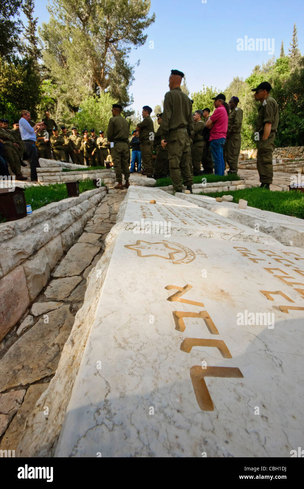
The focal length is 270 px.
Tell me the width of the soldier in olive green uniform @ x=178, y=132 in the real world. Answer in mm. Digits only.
463
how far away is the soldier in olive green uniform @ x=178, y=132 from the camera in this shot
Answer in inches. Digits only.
155.8
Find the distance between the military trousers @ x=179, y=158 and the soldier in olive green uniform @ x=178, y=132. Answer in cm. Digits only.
37.1
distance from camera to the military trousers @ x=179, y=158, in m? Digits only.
4.056
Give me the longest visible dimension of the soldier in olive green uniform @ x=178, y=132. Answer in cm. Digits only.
181.1
